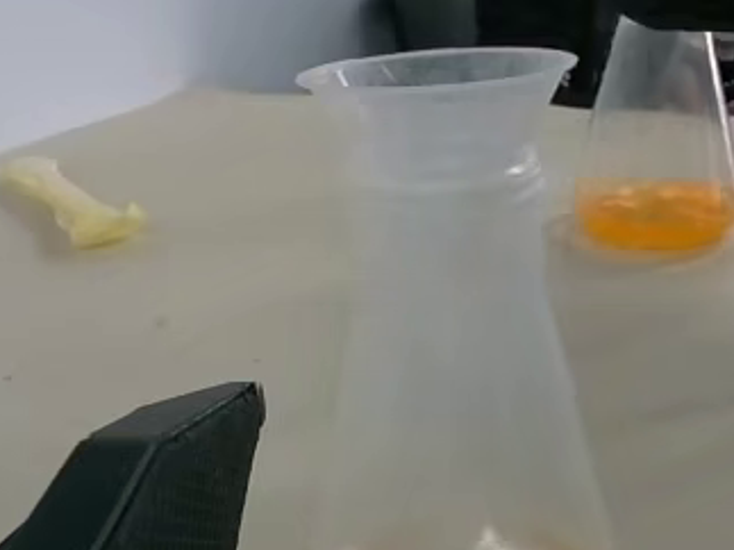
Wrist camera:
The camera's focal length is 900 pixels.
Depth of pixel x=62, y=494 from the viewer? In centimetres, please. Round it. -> 7 cm
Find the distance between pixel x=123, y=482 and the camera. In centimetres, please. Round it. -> 7 cm
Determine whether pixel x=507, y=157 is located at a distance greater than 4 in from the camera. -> yes
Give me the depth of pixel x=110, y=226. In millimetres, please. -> 561 mm
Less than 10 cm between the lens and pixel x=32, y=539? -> yes
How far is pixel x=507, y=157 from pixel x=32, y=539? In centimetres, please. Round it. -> 13 cm
